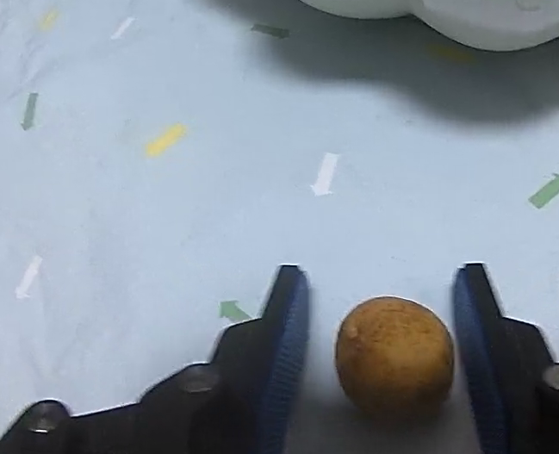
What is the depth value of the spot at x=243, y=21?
Estimated at 19.3 cm.

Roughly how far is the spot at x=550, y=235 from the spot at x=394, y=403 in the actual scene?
My estimate is 6.4 cm.

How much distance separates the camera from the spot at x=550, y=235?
Estimated at 12.6 cm.

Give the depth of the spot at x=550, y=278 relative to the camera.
Close to 12.1 cm.

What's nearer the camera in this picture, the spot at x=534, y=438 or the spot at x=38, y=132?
That's the spot at x=534, y=438.

